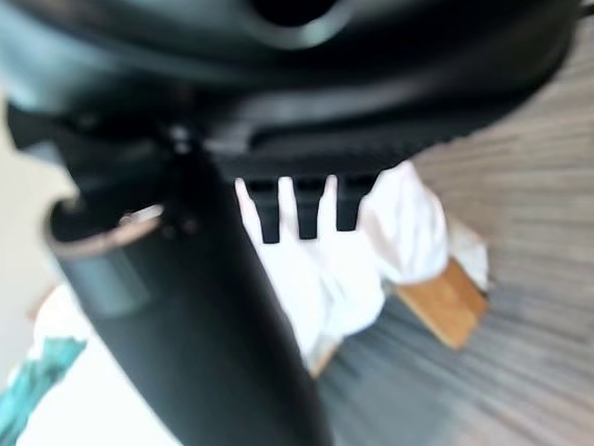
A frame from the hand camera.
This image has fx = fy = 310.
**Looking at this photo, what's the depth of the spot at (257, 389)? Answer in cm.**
The camera sees the spot at (257, 389) at a depth of 6.7 cm.

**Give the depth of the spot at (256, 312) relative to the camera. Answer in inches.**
The estimated depth of the spot at (256, 312) from the camera is 2.6 in.

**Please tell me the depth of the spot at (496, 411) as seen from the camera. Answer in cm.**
In this image, the depth of the spot at (496, 411) is roughly 66.7 cm.

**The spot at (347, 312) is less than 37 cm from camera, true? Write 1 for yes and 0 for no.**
0

